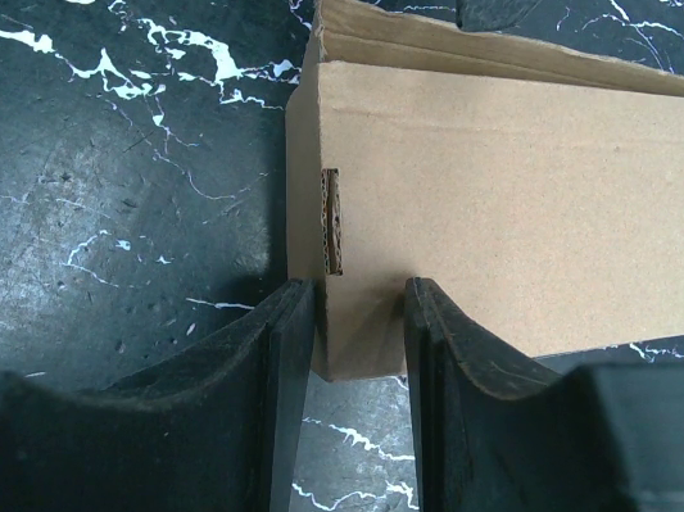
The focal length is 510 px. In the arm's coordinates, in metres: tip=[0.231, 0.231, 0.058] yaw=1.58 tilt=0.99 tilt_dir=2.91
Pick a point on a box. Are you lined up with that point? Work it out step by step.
Box: at (569, 189)
Where the gripper would land if it went straight down: (356, 289)
Gap right in the picture ~ 0.072 m
Gap up in the picture ~ 0.032 m
Picture right, in the arm's axes = (cos(yaw), sin(yaw)) = (cos(1.58), sin(1.58)) = (-0.009, 1.000)
Picture up, in the arm's axes = (-sin(yaw), cos(yaw)) = (-1.000, -0.009)
Move = gap right * picture right + gap up * picture up = 0.072 * (-0.009, 1.000) + 0.032 * (-1.000, -0.009) = (-0.033, 0.072) m
Goal = tip + move = (0.231, 0.231) + (-0.033, 0.072) = (0.198, 0.303) m
Length of the move = sqrt((-0.033)**2 + 0.072**2) = 0.079 m
Lined up (within 0.02 m)? 0.079 >= 0.02, so no
